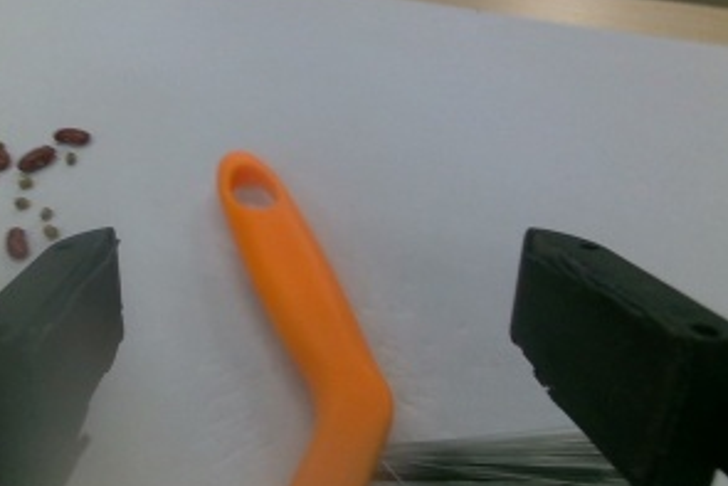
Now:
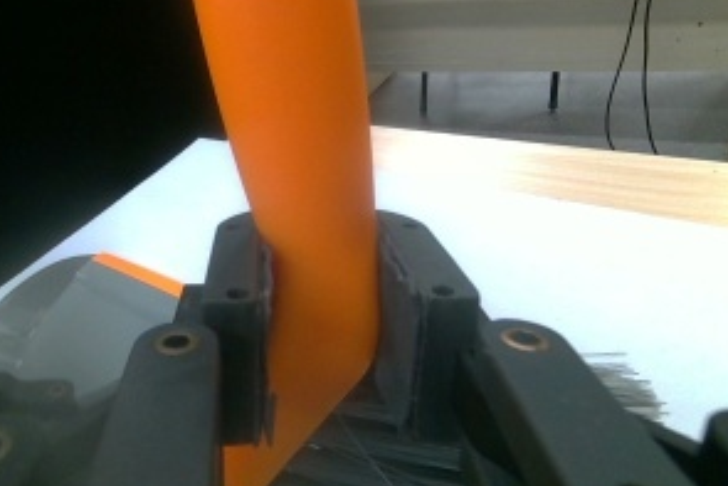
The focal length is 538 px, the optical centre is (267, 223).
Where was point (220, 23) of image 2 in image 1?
moved
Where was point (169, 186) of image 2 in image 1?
out of view
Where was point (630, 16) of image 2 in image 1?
out of view
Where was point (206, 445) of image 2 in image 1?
on the gripper
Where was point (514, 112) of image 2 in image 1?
hidden
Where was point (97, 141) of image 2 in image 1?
out of view
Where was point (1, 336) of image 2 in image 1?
out of view
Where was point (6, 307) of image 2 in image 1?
out of view
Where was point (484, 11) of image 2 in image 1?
out of view
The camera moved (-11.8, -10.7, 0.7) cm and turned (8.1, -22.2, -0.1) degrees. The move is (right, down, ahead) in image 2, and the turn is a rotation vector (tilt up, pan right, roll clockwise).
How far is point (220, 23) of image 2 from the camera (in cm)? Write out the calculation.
Match in image 1: it moved, so can't triangulate
Depth by eye ≈ 7.3 cm
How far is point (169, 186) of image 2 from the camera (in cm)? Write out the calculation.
Match in image 1: out of view, so can't triangulate
Depth by eye ≈ 55.7 cm
